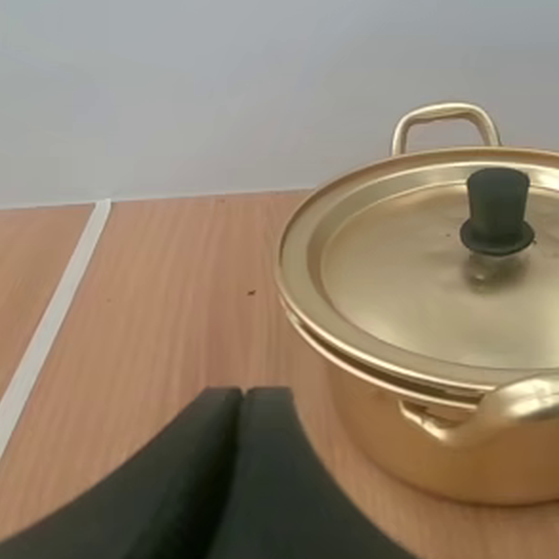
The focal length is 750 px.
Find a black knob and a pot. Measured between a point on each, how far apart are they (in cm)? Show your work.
Black knob: pixel (496, 229), depth ≈ 27.3 cm
Pot: pixel (510, 306), depth ≈ 25.4 cm
Difference across the image ≈ 2.6 cm
Depth difference = 27.3 - 25.4 = 1.9 cm
Straight-line distance = √(difference across the image² + depth difference²) = √(2.6² + 1.9²) = 3.2 cm
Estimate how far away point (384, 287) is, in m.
0.269
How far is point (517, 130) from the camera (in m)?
0.483
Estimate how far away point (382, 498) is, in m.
0.276
